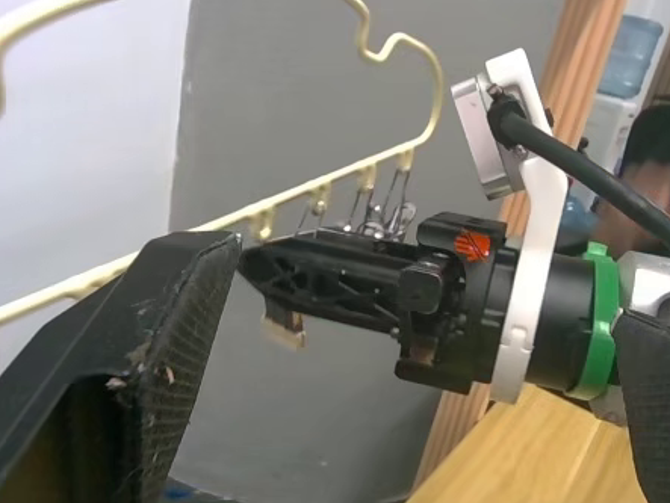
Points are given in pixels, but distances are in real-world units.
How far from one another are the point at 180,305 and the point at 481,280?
14.4 centimetres

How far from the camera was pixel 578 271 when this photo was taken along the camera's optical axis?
0.201 m

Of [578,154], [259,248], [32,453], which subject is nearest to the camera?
[32,453]

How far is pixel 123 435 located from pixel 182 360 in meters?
0.013

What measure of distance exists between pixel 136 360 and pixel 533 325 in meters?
0.156

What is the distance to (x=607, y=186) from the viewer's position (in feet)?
0.481

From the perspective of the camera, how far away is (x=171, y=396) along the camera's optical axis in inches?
2.93

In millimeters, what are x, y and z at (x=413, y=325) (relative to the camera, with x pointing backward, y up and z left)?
(-203, -25, -27)

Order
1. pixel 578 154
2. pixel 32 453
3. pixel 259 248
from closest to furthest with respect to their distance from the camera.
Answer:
pixel 32 453 < pixel 578 154 < pixel 259 248

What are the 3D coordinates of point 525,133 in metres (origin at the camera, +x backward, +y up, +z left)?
(-0.173, 0.035, -0.056)

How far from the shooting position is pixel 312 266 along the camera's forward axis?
0.697 ft

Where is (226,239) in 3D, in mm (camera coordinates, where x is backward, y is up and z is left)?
(-99, 2, 18)

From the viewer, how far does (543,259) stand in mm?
196

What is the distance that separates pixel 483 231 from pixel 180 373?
0.495ft

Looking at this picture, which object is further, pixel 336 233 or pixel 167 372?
pixel 336 233

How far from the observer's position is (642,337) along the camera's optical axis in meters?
0.100

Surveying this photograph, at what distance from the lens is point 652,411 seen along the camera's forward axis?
0.295 feet

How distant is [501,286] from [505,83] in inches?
2.66

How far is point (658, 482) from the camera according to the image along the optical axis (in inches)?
3.34

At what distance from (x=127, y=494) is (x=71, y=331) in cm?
2.0

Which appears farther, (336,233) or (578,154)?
(336,233)

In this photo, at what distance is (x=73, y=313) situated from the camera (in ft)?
0.246

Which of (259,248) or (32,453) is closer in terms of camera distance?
(32,453)
